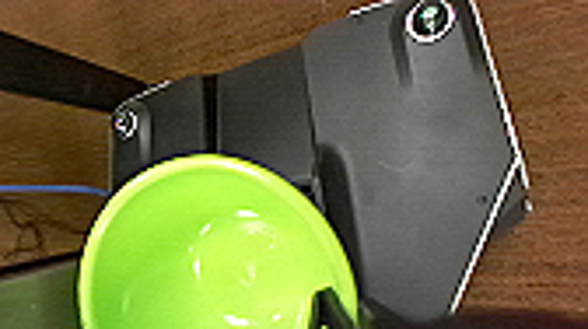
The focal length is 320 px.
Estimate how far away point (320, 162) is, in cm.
41.4
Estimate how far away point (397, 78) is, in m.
0.411
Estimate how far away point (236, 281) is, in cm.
16.1
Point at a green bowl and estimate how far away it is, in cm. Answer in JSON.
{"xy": [211, 250], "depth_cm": 16.5}
